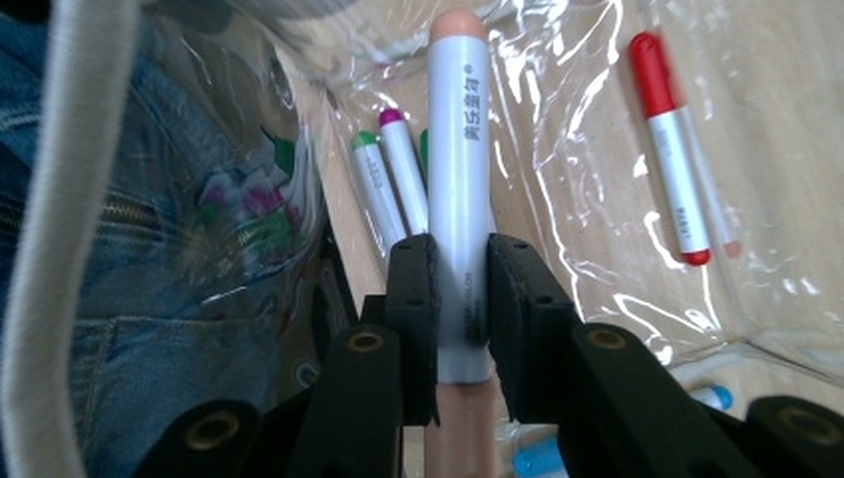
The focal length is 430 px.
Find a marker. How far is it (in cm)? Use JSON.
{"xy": [651, 74], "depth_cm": 24.0}
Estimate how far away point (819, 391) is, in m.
0.26
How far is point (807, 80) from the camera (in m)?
0.25
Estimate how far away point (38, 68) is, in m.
0.22
